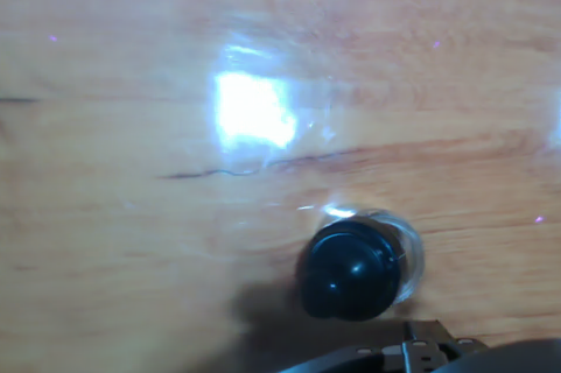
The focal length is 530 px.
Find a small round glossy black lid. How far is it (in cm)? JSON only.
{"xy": [352, 267], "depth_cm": 30.6}
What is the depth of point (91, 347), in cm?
41.1
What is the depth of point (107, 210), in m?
0.408
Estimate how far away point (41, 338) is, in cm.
40.5
